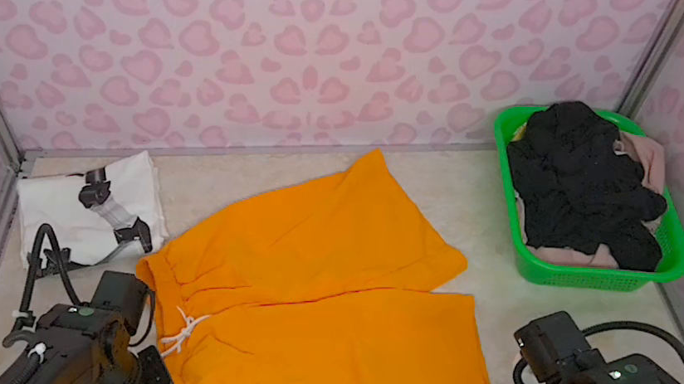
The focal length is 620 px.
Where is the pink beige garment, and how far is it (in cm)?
(651, 155), 105.5 cm
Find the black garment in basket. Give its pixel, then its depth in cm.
(579, 193), 102.0 cm
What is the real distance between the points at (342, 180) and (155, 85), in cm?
38.8
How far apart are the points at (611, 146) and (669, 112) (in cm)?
13.8
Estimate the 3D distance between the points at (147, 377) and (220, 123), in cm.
59.2
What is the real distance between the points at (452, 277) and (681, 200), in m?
0.412
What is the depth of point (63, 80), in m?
1.138
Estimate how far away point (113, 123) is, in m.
1.216
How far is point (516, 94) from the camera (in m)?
1.177
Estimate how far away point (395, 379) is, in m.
0.908
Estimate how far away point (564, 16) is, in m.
1.052
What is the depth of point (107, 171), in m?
1.163
